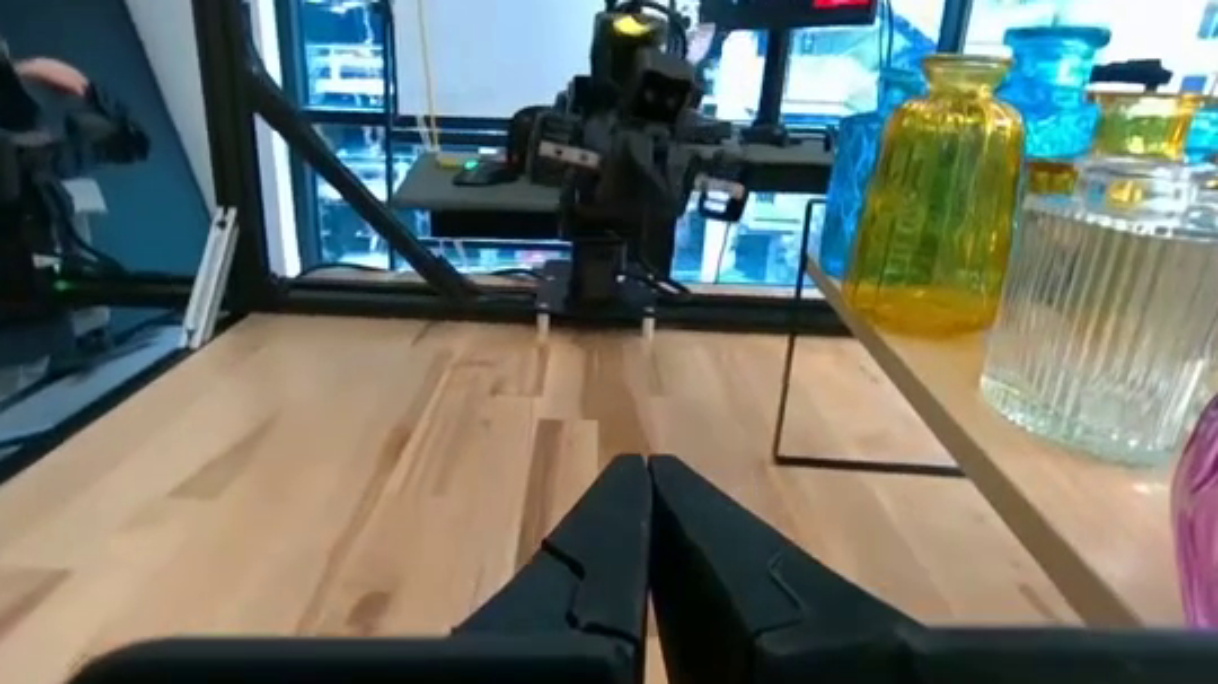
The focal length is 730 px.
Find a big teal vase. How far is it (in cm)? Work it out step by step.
Pixel: (855, 129)
Endpoints: (818, 255), (898, 68)
Span in pixels = √((898 - 818)² + (255 - 68)²) = 203 px
Actual span ≈ 10.3 cm
Depth = focal length × actual span / span in pixels = 730 × 10.3 / 203 = 37.0 cm
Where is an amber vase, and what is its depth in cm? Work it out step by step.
Pixel: (937, 224)
Endpoints: (912, 333), (976, 58)
Span in pixels = √((976 - 912)² + (333 - 58)²) = 282 px
Actual span ≈ 11.1 cm
Depth = focal length × actual span / span in pixels = 730 × 11.1 / 282 = 28.7 cm
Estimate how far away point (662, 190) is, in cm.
52.1
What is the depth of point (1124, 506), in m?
0.186
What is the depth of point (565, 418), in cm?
55.9
